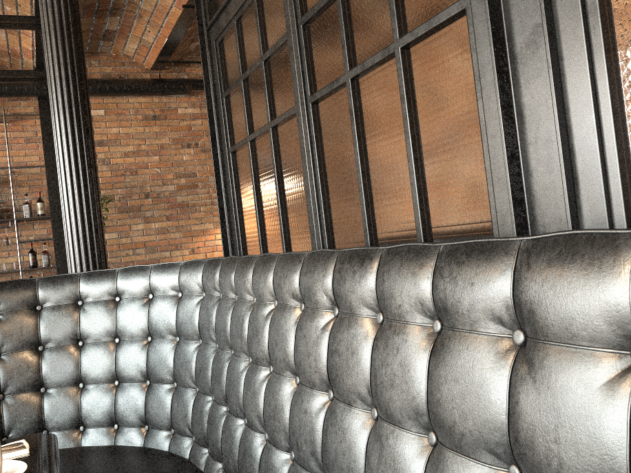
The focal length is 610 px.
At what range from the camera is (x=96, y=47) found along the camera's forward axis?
6.92m

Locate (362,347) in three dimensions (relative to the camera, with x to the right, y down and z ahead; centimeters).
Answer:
(9, 21, 115)

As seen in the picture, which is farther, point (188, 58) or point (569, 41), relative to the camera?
point (188, 58)

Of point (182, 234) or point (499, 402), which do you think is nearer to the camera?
point (499, 402)

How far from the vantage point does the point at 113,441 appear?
97.8 inches

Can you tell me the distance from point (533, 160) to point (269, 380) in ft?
2.78

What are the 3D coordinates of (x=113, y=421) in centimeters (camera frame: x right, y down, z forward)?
(-83, 76, 251)

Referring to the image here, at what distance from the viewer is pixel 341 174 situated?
7.22 feet

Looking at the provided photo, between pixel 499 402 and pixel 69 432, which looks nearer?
pixel 499 402

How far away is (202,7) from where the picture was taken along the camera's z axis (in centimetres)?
340

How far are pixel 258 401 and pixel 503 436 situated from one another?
3.07ft

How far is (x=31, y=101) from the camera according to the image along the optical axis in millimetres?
7134

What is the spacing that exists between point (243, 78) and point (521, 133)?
6.22ft

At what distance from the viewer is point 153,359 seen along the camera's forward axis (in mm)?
2444

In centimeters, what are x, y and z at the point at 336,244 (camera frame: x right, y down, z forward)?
(8, 3, 229)

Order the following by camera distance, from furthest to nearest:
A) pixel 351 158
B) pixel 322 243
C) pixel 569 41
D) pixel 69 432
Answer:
1. pixel 69 432
2. pixel 322 243
3. pixel 351 158
4. pixel 569 41

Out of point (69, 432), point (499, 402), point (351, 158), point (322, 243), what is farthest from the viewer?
point (69, 432)

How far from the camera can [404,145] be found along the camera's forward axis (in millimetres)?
1813

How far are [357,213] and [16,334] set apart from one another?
157 centimetres

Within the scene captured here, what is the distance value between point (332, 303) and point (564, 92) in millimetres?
641

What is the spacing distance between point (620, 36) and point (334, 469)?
98 centimetres

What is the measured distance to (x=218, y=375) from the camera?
1.99 m

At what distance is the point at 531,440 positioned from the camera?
2.46 feet
